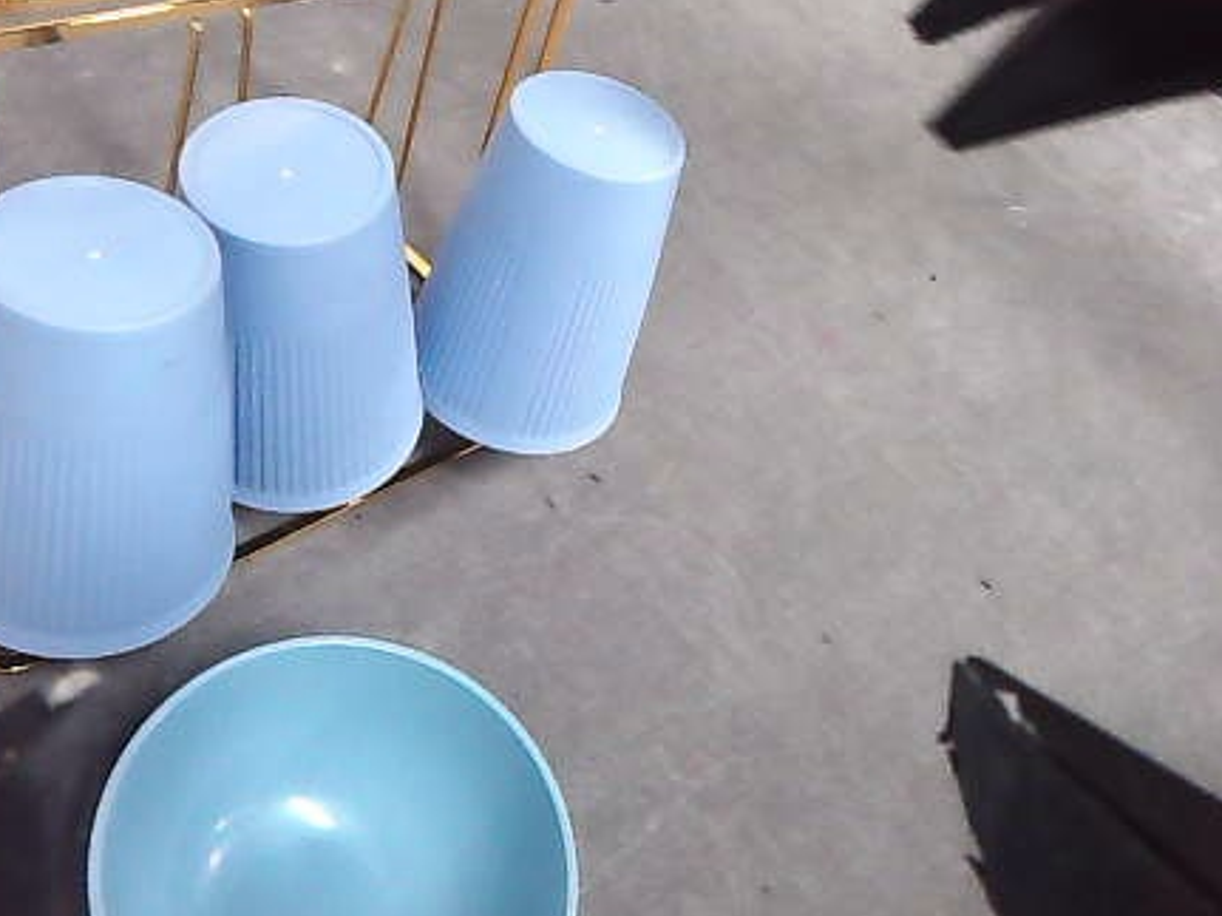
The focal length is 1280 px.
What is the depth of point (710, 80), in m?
0.721
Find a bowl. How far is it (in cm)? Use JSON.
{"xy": [338, 869], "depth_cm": 36.2}
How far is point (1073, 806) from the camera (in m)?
0.096
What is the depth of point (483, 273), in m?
0.399
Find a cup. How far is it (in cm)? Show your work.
Location: (80, 534)
Opposite edges: (80, 177), (80, 656)
Span in the image = 656 − 177 = 479 px
Real span ≈ 12.7 cm
Distance from the camera = focal length × real span / span in the image = 1280 × 12.7 / 479 = 33.9 cm
